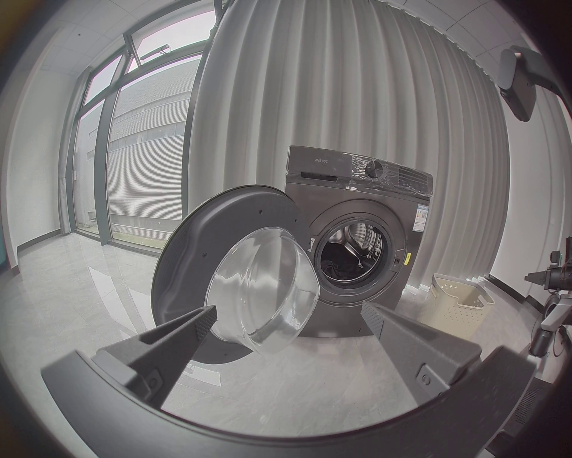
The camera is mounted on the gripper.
How far is point (x=352, y=345) away from point (x=146, y=228)?
a) 79.9 inches b) 48.3 inches
a) 79.9 inches
How far is point (x=360, y=180) away from point (x=419, y=192)?
a) 10.2 inches b) 18.1 inches c) 5.7 inches
a) 10.2 inches
How far is point (x=273, y=250) away from point (x=376, y=348)?
a) 16.8 inches b) 30.8 inches
b) 30.8 inches
camera to point (x=392, y=191) distance pls
a) 32.8 inches b) 18.7 inches
b) 18.7 inches
